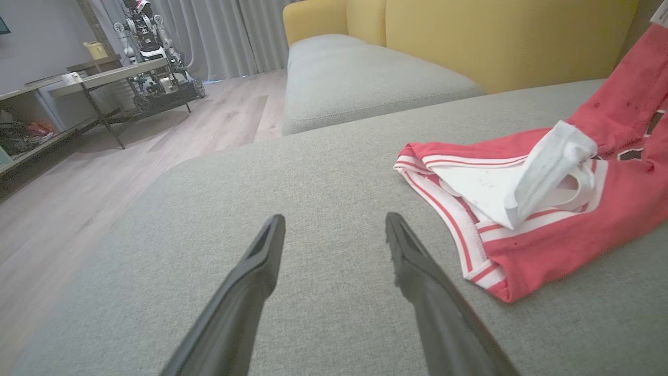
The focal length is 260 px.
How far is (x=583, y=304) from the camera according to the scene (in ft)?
0.55

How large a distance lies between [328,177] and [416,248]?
0.24 metres

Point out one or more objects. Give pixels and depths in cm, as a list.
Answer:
- low table [115, 73]: 166.0 cm
- yellow backrest [496, 36]: 64.2 cm

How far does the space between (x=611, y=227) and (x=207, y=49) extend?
12.750 feet

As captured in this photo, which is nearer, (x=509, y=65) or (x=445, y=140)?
(x=445, y=140)

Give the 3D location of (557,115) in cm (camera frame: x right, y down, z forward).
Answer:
(32.3, -9.1, 35.5)

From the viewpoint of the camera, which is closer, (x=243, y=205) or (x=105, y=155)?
(x=243, y=205)

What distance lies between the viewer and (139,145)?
1.74 metres

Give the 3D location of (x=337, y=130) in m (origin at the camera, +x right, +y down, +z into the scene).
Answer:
(0.009, -0.088, 0.459)

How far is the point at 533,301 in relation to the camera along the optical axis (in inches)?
6.91

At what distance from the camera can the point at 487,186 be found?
22.5 centimetres

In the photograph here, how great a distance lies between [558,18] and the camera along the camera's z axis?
1.800 feet

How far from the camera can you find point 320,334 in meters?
0.18

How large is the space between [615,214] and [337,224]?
0.22 metres

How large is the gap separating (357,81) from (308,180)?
0.53 meters

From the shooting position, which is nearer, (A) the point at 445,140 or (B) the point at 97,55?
(A) the point at 445,140

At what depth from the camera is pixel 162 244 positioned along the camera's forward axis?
28.2 centimetres

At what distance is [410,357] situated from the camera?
16.4 cm
